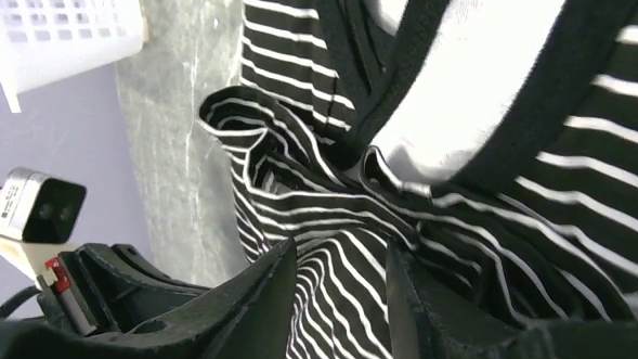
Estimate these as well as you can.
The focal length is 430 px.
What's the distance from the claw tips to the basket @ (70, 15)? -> 12 in.
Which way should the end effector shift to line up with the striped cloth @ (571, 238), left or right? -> It's right for the striped cloth @ (571, 238).
